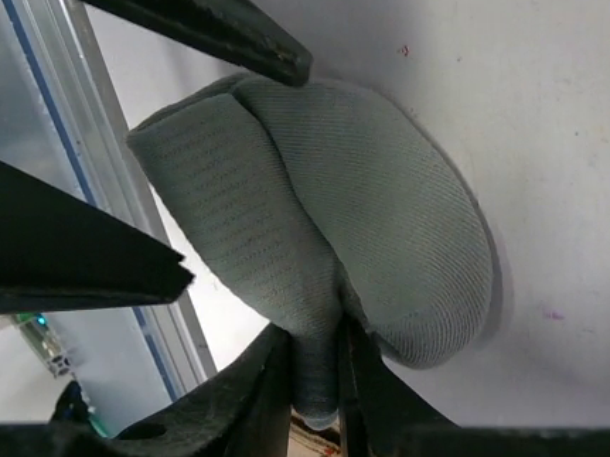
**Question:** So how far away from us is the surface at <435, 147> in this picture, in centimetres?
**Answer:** 11.0 centimetres.

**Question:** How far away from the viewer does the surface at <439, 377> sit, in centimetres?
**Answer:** 14.0 centimetres.

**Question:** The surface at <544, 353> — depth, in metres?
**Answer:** 0.109 metres.

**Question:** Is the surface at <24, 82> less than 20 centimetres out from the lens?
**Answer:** No.

